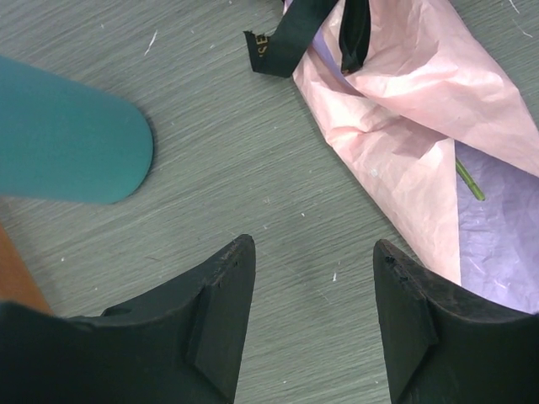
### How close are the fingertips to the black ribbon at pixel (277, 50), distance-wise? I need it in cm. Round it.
18

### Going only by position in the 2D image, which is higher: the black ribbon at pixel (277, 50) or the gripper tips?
the black ribbon at pixel (277, 50)

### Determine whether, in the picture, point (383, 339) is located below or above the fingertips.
below

